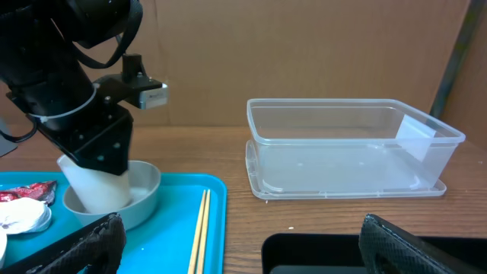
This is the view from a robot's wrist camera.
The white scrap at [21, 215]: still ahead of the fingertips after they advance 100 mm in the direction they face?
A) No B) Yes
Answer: B) Yes
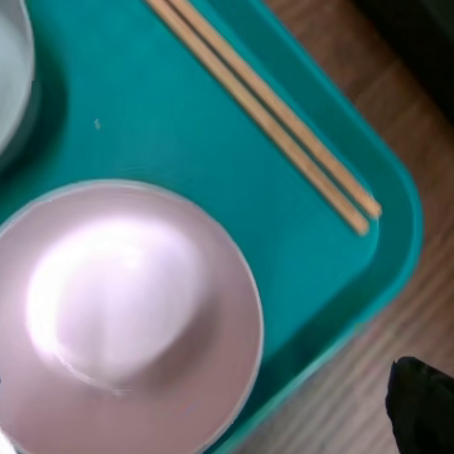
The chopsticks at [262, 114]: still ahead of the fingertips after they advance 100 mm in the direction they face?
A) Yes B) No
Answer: A) Yes
